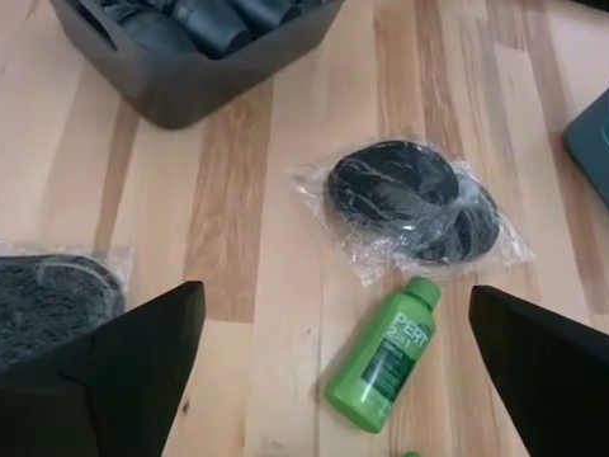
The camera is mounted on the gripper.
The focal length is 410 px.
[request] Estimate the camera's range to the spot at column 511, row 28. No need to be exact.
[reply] 17in
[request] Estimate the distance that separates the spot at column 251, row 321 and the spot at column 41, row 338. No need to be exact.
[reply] 4in
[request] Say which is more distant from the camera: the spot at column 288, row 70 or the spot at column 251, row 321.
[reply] the spot at column 288, row 70
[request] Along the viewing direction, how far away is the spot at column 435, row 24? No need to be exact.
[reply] 16in
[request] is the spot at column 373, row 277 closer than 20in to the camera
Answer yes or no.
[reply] yes
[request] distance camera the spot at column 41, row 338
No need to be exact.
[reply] 8in
